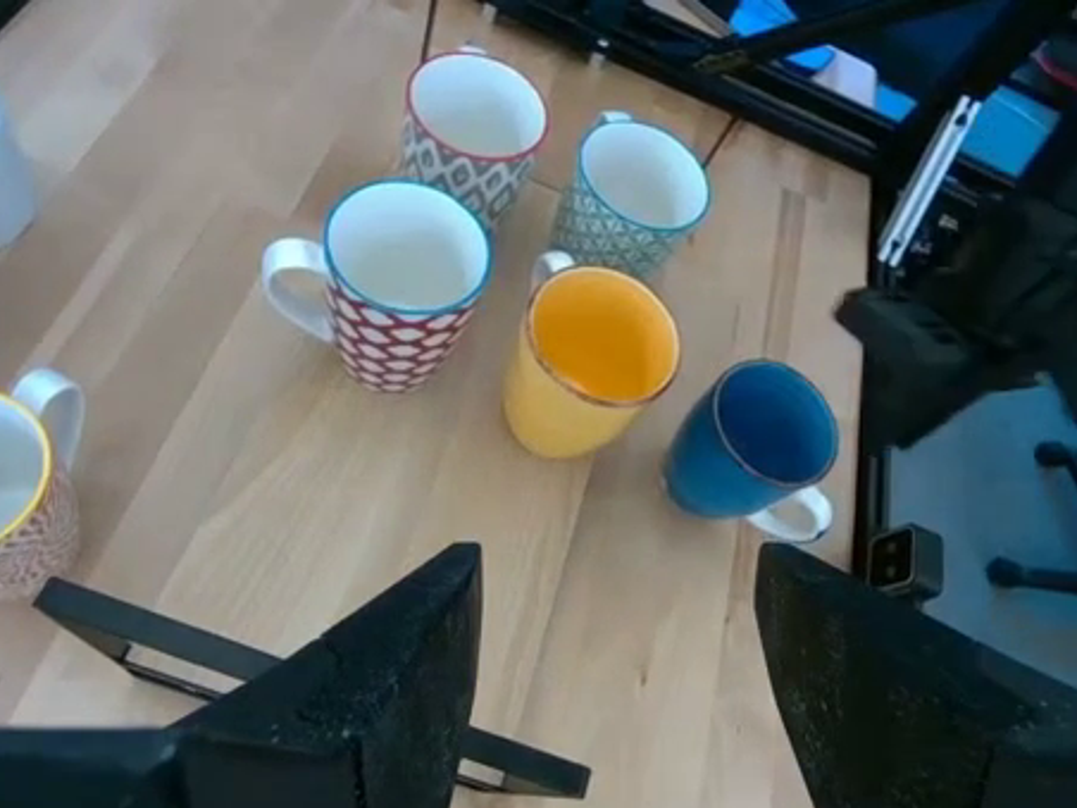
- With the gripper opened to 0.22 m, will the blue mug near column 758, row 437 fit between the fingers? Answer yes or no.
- yes
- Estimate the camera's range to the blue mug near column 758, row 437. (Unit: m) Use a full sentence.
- The distance from the camera to the blue mug near column 758, row 437 is 0.472 m.
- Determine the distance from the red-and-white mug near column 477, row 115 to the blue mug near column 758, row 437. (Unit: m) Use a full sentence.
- The straight-line distance between the red-and-white mug near column 477, row 115 and the blue mug near column 758, row 437 is 0.264 m.
